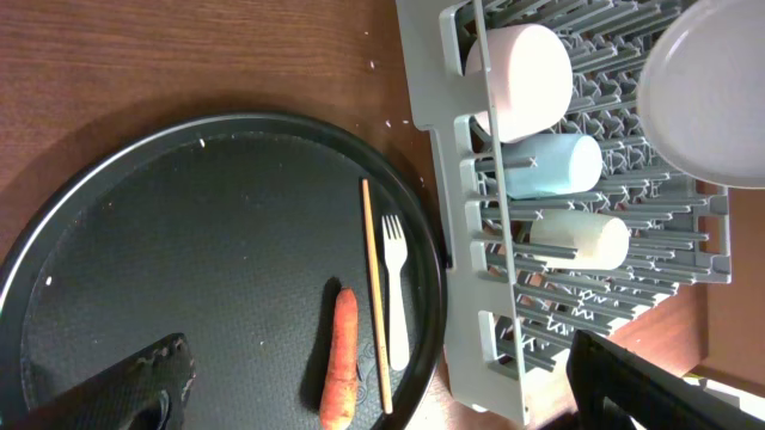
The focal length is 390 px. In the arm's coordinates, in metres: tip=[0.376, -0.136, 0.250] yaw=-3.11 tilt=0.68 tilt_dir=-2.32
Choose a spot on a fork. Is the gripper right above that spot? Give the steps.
Fork: at (395, 239)
Spot straight below the gripper: (225, 255)
Gap right in the picture ≈ 0.158 m
Gap up in the picture ≈ 0.011 m
Picture right, in the arm's axes = (cos(yaw), sin(yaw)) = (cos(-3.11), sin(-3.11)) = (-1.000, -0.032)
Picture up, in the arm's axes = (-sin(yaw), cos(yaw)) = (0.032, -1.000)
Move = gap right * picture right + gap up * picture up = 0.158 * (-1.000, -0.032) + 0.011 * (0.032, -1.000) = (-0.158, -0.016) m
New position = tip + move = (0.376, -0.136) + (-0.158, -0.016) = (0.218, -0.152) m
Length of the move = sqrt((-0.158)^2 + (-0.016)^2) = 0.159 m
Lined up (within 0.02 m)? 0.159 >= 0.02, so no
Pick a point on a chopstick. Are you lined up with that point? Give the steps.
Chopstick: at (365, 183)
Spot straight below the gripper: (225, 255)
Gap right in the picture ≈ 0.125 m
Gap up in the picture ≈ 0.066 m
Picture right, in the arm's axes = (cos(yaw), sin(yaw)) = (cos(-3.11), sin(-3.11)) = (-1.000, -0.032)
Picture up, in the arm's axes = (-sin(yaw), cos(yaw)) = (0.032, -1.000)
Move = gap right * picture right + gap up * picture up = 0.125 * (-1.000, -0.032) + 0.066 * (0.032, -1.000) = (-0.123, -0.070) m
New position = tip + move = (0.376, -0.136) + (-0.123, -0.070) = (0.253, -0.206) m
Length of the move = sqrt((-0.123)^2 + (-0.070)^2) = 0.142 m
Lined up (within 0.02 m)? 0.142 >= 0.02, so no
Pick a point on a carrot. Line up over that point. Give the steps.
Carrot: at (341, 384)
Spot straight below the gripper: (225, 255)
Gap right in the picture ≈ 0.096 m
Gap up in the picture ≈ -0.117 m
Picture right, in the arm's axes = (cos(yaw), sin(yaw)) = (cos(-3.11), sin(-3.11)) = (-1.000, -0.032)
Picture up, in the arm's axes = (-sin(yaw), cos(yaw)) = (0.032, -1.000)
Move = gap right * picture right + gap up * picture up = 0.096 * (-1.000, -0.032) + (-0.117) * (0.032, -1.000) = (-0.100, 0.114) m
New position = tip + move = (0.376, -0.136) + (-0.100, 0.114) = (0.276, -0.022) m
Length of the move = sqrt((-0.100)^2 + 0.114^2) = 0.152 m
Lined up before the move (within 0.02 m)? 0.152 >= 0.02, so no
